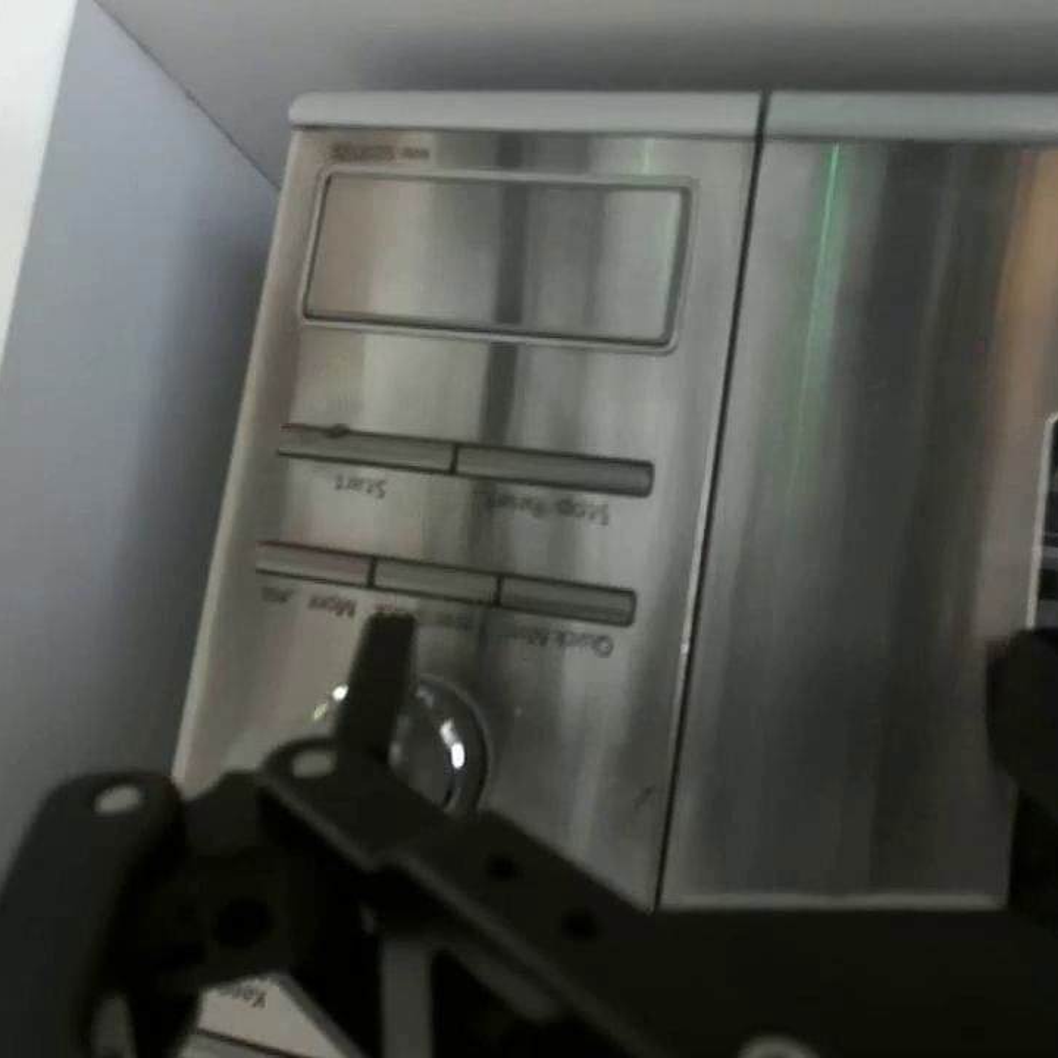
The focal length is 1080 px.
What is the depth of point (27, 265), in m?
0.208
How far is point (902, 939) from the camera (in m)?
0.091
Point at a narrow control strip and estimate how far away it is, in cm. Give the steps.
Position in the image: (310, 443)
Opposite edges: (280, 438), (651, 480)
Apparent size = √((651 − 280)² + (480 − 438)²) = 373 px
True size ≈ 6.9 cm
Depth = focal length × true size / apparent size = 1080 × 6.9 / 373 = 20.0 cm
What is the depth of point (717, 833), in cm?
17.4
